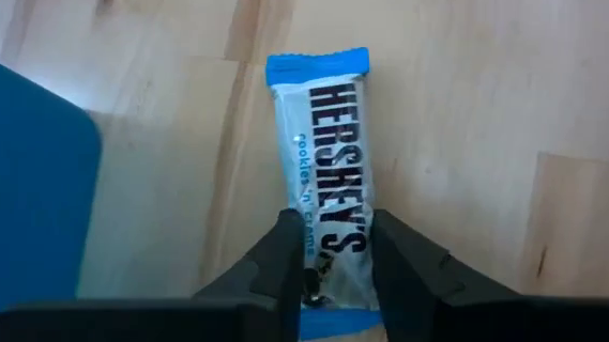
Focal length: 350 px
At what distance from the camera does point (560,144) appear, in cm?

10.1

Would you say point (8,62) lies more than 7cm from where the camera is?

Yes.

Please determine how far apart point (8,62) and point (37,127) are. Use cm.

6.6

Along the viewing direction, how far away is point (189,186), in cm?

12.2

